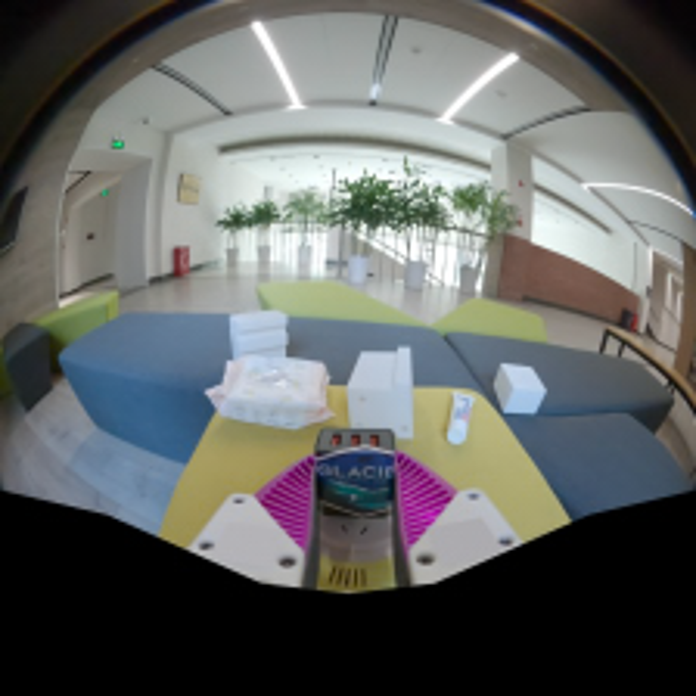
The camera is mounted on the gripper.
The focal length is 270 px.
**Question:** Give me the depth of point (405, 187). In m, please. Leave out the unit.
**Answer:** 3.43

**Question:** Camera-to-point (206, 181) range in m? Leave out the unit.
**Answer:** 4.43

**Question:** Where along the depth axis is point (548, 194), counting from the camera in m? Leave out the unit.
**Answer:** 4.25

